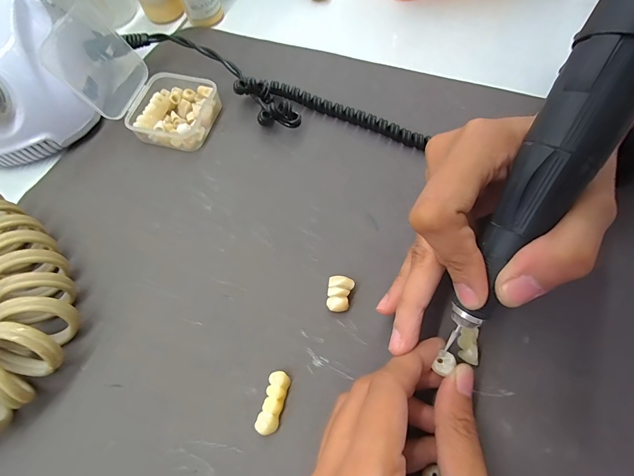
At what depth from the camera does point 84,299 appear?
0.652ft

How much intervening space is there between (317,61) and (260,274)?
19.3 cm

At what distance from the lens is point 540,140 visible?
12.0 centimetres

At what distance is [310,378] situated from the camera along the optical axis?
0.172 meters

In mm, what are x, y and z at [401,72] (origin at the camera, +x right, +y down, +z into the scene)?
(67, -132, 262)

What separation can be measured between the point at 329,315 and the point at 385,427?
0.072m

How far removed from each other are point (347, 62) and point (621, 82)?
20.5 centimetres

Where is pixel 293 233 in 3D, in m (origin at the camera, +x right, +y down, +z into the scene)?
(-0.015, -0.003, 0.208)

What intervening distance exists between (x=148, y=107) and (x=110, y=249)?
10.6cm

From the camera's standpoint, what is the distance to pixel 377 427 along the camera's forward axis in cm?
11.7

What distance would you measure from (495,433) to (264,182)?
190 millimetres

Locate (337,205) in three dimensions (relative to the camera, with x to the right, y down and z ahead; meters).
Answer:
(0.013, -0.021, 0.216)

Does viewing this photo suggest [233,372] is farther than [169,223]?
No

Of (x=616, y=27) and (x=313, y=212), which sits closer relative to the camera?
(x=616, y=27)

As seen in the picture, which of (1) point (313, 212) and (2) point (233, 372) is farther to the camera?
(1) point (313, 212)

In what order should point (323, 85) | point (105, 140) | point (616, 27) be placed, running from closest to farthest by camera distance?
point (616, 27) → point (105, 140) → point (323, 85)

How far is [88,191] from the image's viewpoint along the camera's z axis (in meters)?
0.226

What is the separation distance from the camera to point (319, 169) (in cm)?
22.9

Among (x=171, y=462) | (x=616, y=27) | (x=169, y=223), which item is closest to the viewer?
(x=616, y=27)

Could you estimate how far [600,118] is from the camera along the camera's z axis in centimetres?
11.0

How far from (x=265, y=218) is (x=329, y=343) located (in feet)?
0.290

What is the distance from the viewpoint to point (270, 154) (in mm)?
235

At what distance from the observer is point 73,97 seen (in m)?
0.231
